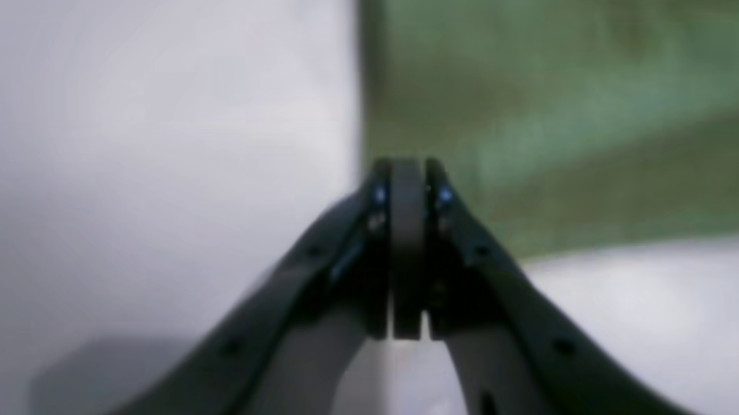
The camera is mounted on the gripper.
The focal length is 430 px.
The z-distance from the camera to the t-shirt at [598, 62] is 6in.
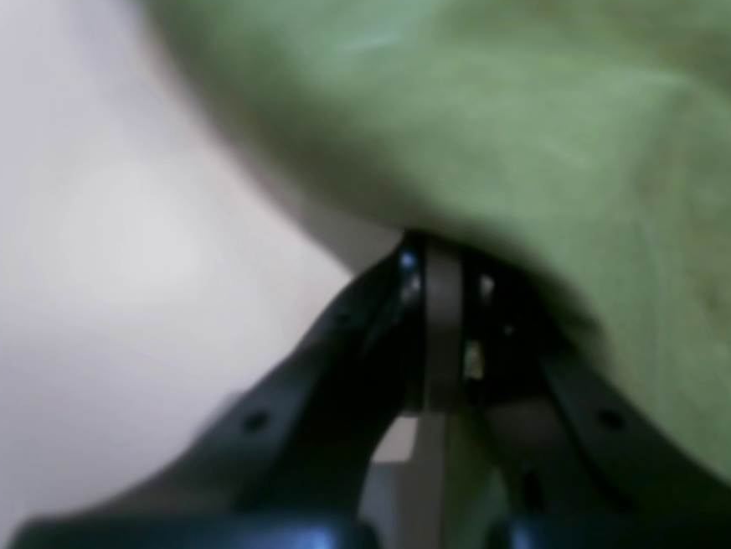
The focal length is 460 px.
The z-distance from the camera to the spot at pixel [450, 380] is 4in.
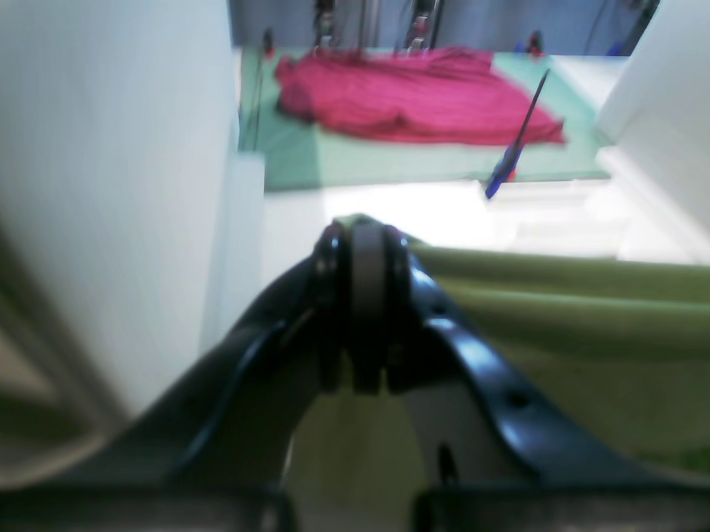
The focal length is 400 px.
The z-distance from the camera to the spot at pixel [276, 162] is 33in.
